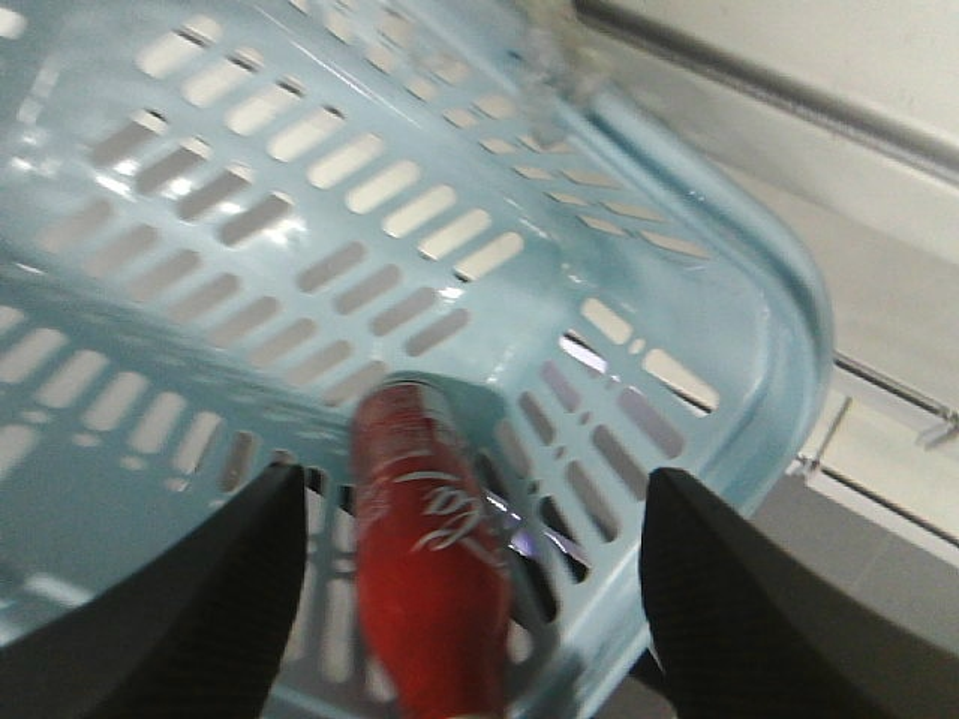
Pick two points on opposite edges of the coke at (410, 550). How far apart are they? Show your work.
Real size: about 4.8 cm
Edges: (357, 552), (501, 547)
Apparent size = sqrt((501 - 357)^2 + (552 - 547)^2) = 144 px
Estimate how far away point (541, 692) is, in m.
0.222
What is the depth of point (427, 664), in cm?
20.5
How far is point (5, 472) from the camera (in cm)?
23.1
